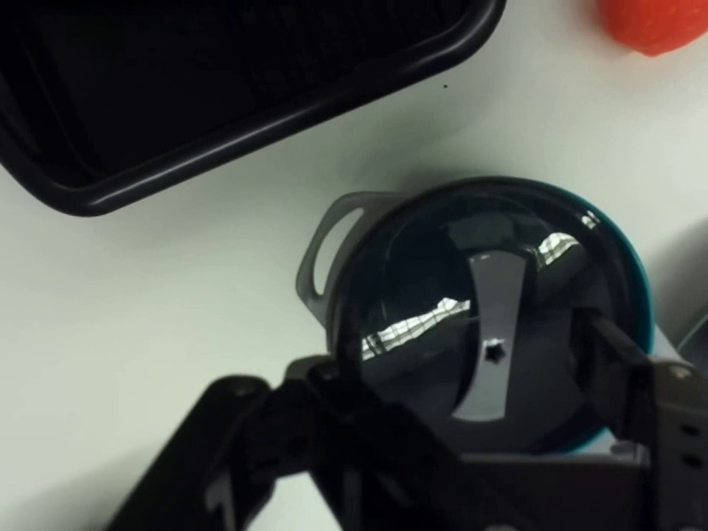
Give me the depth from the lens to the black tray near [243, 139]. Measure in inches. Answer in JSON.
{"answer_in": 10}
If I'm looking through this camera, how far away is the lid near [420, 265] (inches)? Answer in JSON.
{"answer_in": 7}
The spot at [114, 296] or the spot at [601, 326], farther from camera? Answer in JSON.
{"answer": "spot at [114, 296]"}
